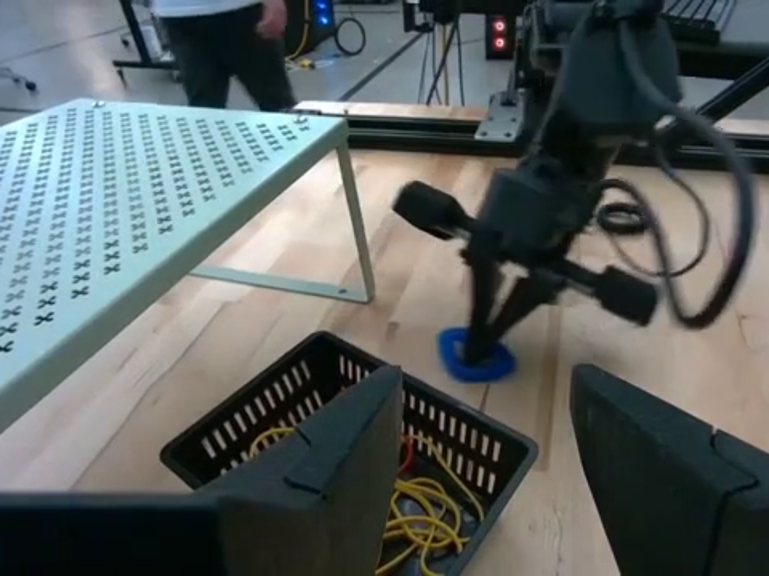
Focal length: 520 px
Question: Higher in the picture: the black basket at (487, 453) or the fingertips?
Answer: the fingertips

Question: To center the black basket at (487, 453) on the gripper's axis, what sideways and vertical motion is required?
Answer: 0.012 m to the right and 0.114 m down

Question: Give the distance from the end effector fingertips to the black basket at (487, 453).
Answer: 0.170 m

